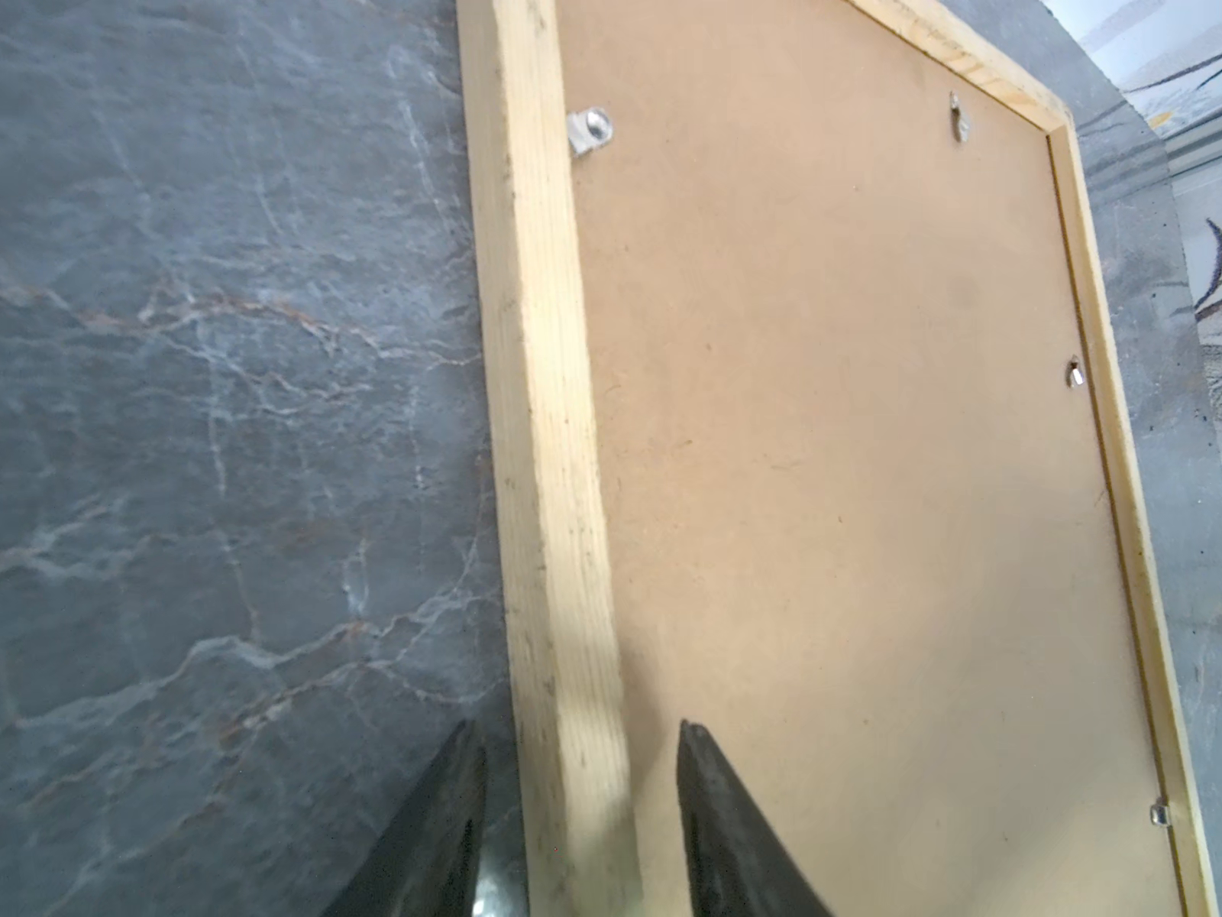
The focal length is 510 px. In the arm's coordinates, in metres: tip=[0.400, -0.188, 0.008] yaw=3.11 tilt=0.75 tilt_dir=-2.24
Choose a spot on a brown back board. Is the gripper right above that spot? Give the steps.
Brown back board: pixel (864, 568)
Where the gripper would land: (566, 749)
Error right in the picture ≈ 0.099 m
Error up in the picture ≈ 0.026 m
Picture right, in the arm's axes = (cos(yaw), sin(yaw)) = (cos(3.11), sin(3.11)) = (-1.000, 0.032)
Picture up, in the arm's axes = (-sin(yaw), cos(yaw)) = (-0.032, -1.000)
Move = error right · picture right + error up · picture up = 0.099 · (-1.000, 0.032) + 0.026 · (-0.032, -1.000) = (-0.100, -0.023) m
Target = tip + move = (0.400, -0.188) + (-0.100, -0.023) = (0.300, -0.211) m
Distance to move = √((-0.100)² + (-0.023)²) = 0.103 m
Lined up (within 0.02 m)? 0.103 ≥ 0.02, so no
